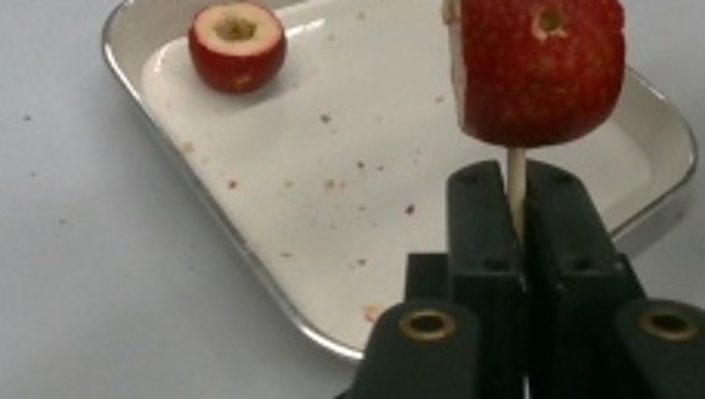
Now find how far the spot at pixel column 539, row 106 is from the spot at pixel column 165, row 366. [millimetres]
123 millimetres

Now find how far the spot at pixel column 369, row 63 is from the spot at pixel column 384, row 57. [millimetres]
7 millimetres

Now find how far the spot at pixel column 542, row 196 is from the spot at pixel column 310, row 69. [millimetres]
159 millimetres

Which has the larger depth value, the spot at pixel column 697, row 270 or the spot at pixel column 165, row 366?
the spot at pixel column 697, row 270

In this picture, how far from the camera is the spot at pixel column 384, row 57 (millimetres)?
238 millimetres

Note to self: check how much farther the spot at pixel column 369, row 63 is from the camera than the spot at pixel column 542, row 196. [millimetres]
155 millimetres

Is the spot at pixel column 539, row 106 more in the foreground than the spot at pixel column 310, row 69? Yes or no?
yes

